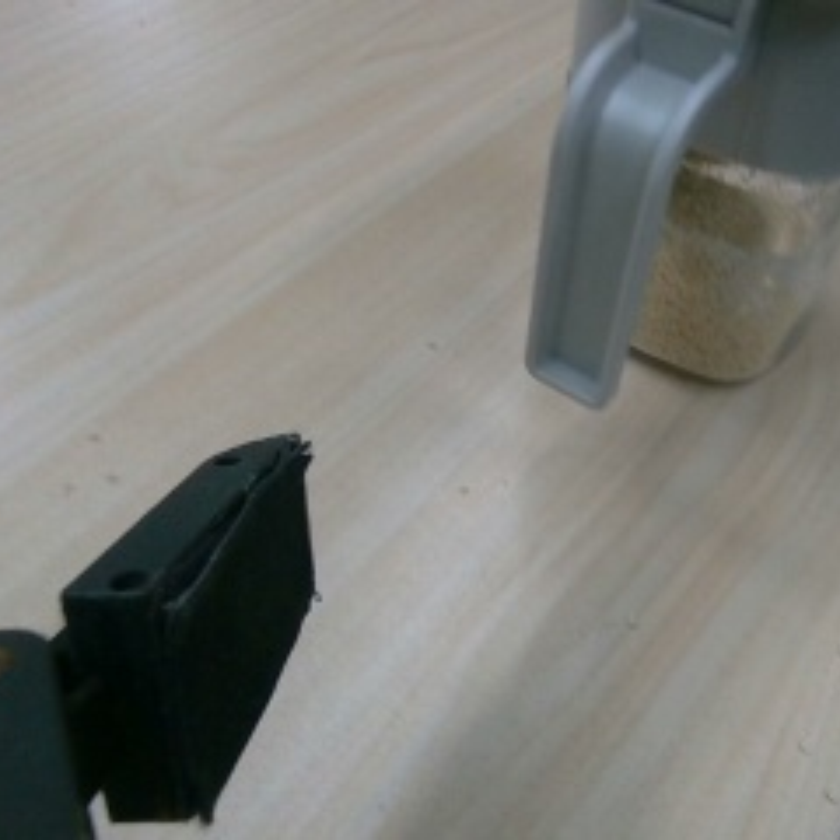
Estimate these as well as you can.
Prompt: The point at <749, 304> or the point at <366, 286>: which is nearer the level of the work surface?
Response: The point at <366, 286> is lower.

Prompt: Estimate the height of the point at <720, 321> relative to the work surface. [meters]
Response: It's 0.026 meters up.

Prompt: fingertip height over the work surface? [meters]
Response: The drop is 0.064 meters.

